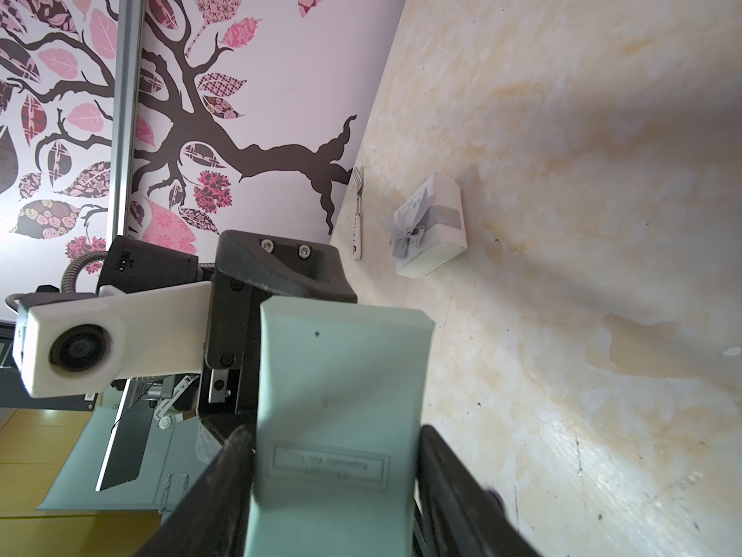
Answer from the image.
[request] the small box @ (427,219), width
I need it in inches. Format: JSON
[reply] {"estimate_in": 2.5}
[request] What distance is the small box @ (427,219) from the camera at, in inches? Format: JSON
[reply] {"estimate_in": 11.6}
